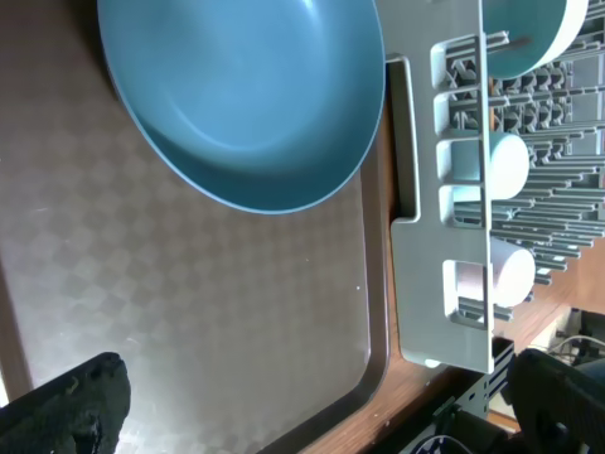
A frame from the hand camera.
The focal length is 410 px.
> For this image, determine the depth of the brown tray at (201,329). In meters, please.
About 0.287 meters.
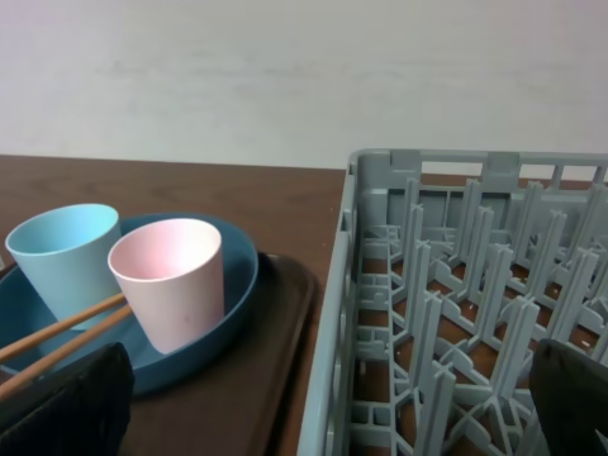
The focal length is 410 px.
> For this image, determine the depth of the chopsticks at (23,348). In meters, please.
About 0.259 meters.
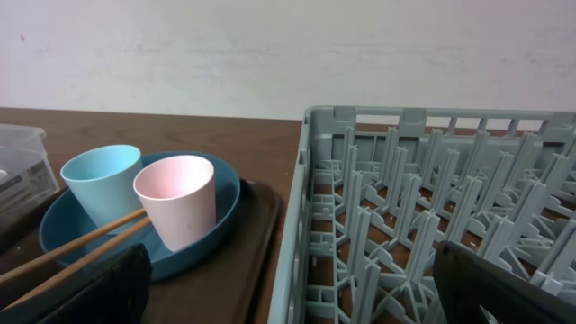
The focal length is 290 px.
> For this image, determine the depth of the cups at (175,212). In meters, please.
About 0.260 meters.
